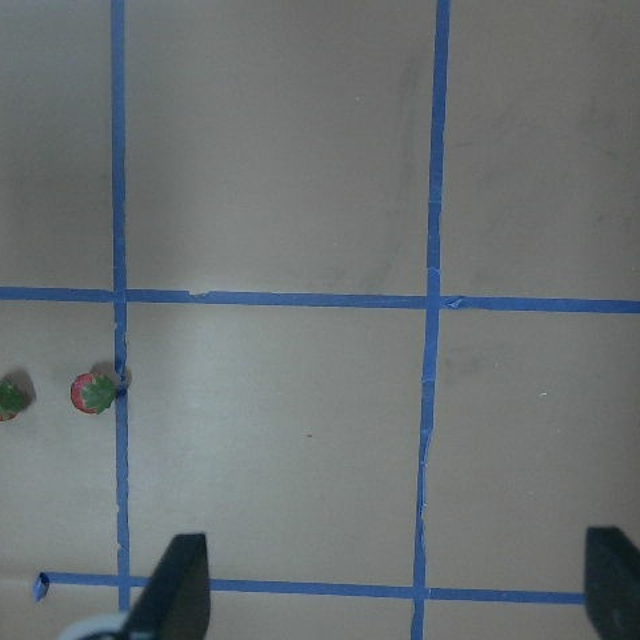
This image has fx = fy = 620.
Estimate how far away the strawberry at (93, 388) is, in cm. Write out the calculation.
Physical size ≈ 2.9 cm
Endpoints: (93, 374), (93, 412)
Size in pixels = 412 - 374 = 38 px
Distance from the camera = focal length · physical size / size in pixels = 620 · 2.9 / 38 = 47.3 cm
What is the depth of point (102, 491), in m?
0.500
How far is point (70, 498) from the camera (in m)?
0.502
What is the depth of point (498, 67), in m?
0.455
